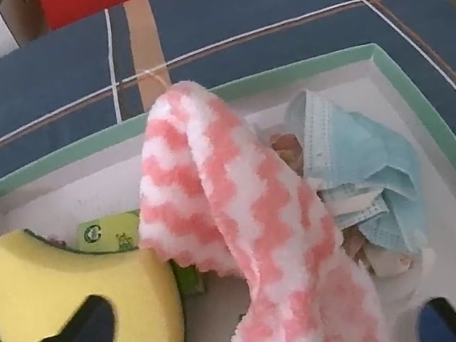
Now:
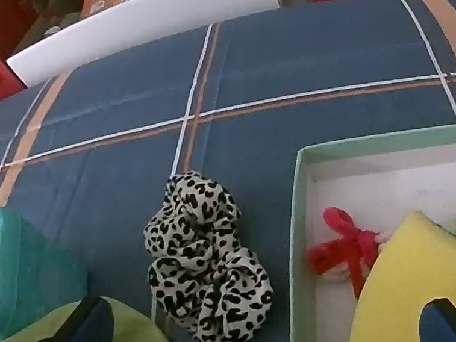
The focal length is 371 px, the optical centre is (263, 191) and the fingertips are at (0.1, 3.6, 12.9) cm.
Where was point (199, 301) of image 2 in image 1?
out of view
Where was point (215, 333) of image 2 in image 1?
out of view
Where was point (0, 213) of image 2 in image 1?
out of view
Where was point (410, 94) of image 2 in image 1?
[86, 112]
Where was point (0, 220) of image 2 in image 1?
out of view
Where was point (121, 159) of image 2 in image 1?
out of view
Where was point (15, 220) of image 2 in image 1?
out of view
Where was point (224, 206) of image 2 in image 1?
out of view
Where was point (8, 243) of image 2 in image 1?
out of view
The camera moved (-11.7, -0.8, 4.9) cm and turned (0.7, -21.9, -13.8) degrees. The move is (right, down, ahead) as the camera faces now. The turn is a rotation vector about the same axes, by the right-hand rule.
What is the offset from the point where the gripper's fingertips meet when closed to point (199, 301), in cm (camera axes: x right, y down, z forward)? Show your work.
Match in image 1: out of view, so can't triangulate
Depth by eye ≈ 18.0 cm
Right of the camera ≈ -3.2 cm
Down from the camera ≈ 5.6 cm
Offset = (right, down, depth) - fingertips = (-3.2, 5.6, 18.0) - (0.1, 3.6, 12.9) = (-3.3, 2.0, 5.1) cm
If I closed now, would that point be between the fingertips? no
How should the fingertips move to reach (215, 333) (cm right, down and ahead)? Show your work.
Match in image 1: out of view, so can't triangulate
Depth by eye ≈ 16.9 cm
Right of the camera ≈ -2.3 cm
Down from the camera ≈ 6.9 cm
Offset = (right, down, depth) - fingertips = (-2.3, 6.9, 16.9) - (0.1, 3.6, 12.9) = (-2.4, 3.3, 4.0) cm
If I closed now, would that point be between the fingertips? no
